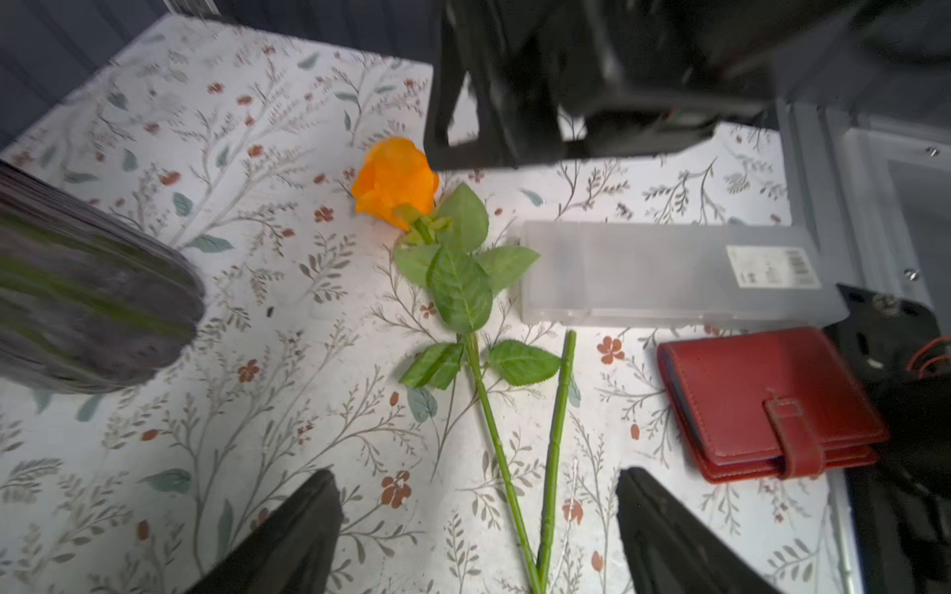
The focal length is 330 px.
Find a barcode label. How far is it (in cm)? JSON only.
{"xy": [772, 265], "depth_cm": 22.5}
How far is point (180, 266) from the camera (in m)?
0.22
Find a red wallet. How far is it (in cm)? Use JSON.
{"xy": [767, 401], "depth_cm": 19.1}
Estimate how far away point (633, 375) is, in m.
0.22
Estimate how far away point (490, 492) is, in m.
0.20
